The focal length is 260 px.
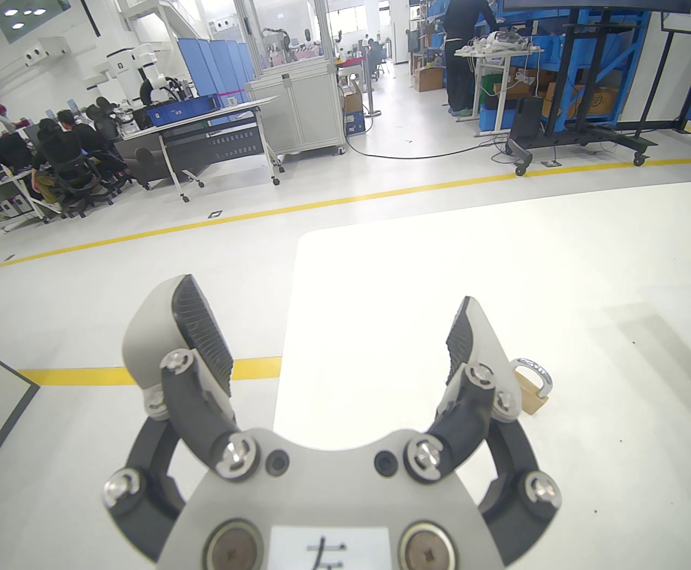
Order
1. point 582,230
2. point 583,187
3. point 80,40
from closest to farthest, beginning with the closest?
point 582,230
point 583,187
point 80,40

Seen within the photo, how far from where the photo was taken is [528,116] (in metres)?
1.891

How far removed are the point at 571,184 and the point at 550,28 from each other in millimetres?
2247

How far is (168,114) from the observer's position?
2378mm

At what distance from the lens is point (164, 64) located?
210.49 inches

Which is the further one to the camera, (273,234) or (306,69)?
(306,69)

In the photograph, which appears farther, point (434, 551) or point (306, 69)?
point (306, 69)

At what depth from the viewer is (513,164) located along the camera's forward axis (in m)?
2.134

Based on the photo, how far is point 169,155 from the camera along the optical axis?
2.793m

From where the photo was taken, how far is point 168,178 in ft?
12.239

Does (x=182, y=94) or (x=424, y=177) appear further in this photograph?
(x=182, y=94)

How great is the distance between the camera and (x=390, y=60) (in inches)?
247.63

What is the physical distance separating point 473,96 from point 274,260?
3.459 metres

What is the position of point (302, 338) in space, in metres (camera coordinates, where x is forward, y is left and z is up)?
(0.353, 0.046, -0.072)

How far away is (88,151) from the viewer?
3585mm

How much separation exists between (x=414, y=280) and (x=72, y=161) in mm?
4918

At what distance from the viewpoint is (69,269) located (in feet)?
7.664

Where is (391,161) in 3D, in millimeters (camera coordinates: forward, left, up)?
(2635, -569, 1283)

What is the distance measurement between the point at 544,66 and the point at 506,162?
0.957m

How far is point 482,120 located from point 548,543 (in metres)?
3.578

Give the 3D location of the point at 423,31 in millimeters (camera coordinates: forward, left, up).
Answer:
(5051, -1823, 5337)

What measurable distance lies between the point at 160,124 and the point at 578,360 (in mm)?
3394

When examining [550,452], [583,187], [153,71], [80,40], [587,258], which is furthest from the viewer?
[80,40]
